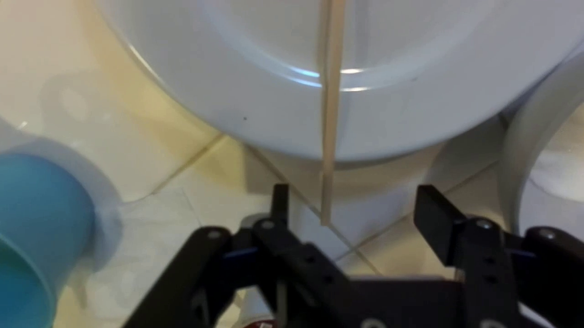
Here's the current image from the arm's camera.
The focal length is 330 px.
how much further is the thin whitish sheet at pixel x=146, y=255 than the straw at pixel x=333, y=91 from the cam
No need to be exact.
6 cm
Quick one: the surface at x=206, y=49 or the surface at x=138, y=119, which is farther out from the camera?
The surface at x=138, y=119
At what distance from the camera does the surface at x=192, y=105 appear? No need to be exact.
15 cm
